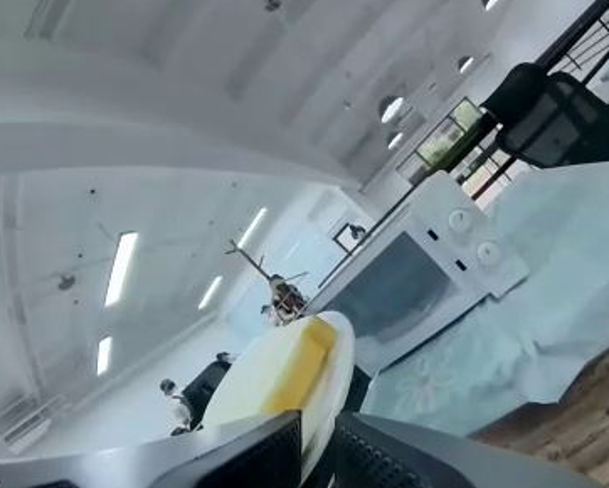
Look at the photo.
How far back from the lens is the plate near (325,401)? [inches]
4.3 inches
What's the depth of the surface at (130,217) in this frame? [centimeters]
326.0 centimeters
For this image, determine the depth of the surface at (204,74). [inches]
102.3 inches
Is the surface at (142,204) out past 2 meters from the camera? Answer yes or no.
Yes
